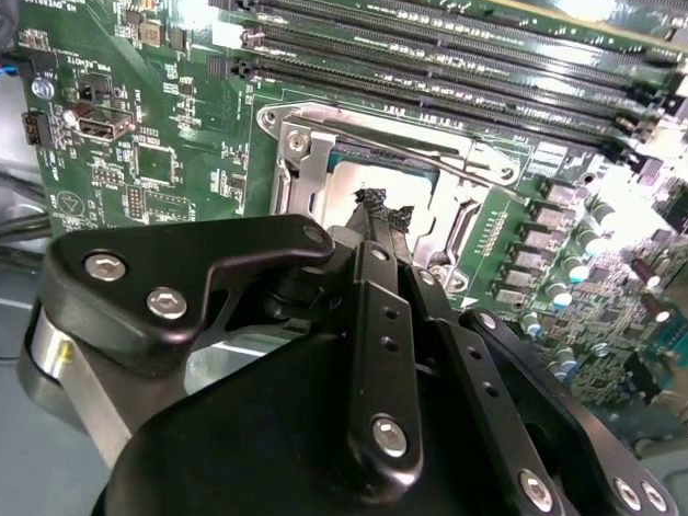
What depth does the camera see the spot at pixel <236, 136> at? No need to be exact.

17 cm

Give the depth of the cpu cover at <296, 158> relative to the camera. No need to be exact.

17 cm

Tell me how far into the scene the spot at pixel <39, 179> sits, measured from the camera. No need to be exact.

21 cm

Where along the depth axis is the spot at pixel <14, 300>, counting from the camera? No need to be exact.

22 cm

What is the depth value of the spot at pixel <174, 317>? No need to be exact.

7 cm

